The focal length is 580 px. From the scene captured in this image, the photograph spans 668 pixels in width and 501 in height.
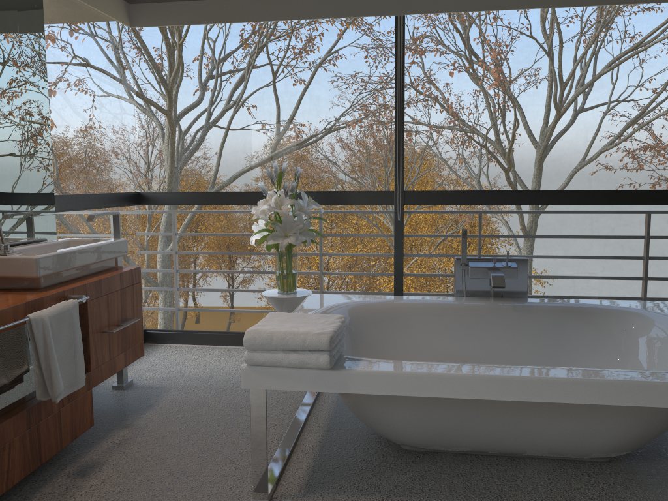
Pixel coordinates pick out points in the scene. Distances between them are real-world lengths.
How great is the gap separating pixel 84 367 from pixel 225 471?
2.36ft

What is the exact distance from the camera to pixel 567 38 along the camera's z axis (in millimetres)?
5310

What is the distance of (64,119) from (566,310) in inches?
175

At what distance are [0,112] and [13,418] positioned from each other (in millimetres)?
1397

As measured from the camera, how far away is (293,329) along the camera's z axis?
6.61 ft

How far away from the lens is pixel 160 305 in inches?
657

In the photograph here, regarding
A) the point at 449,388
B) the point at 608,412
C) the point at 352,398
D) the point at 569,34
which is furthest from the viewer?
the point at 569,34

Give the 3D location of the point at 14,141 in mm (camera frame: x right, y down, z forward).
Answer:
(-1509, -489, 2733)

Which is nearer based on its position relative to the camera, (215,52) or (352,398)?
(352,398)

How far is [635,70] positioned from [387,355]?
3.92 metres

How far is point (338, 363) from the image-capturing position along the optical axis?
2.05 m

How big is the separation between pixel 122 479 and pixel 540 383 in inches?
63.2

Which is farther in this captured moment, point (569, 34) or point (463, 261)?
point (569, 34)

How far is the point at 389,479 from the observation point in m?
2.23

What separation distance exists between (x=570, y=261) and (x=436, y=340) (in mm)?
2666

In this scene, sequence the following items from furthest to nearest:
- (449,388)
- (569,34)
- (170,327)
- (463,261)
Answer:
1. (170,327)
2. (569,34)
3. (463,261)
4. (449,388)

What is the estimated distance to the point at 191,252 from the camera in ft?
27.6

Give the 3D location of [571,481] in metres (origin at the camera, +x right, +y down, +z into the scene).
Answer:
(0.90, 0.90, 2.21)

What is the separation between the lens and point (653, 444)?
2511 millimetres

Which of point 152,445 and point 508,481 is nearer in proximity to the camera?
point 508,481

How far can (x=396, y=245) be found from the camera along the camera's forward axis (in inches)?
150

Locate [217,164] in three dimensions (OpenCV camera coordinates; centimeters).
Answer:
(-336, -231, 1668)

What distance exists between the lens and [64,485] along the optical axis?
2203 mm
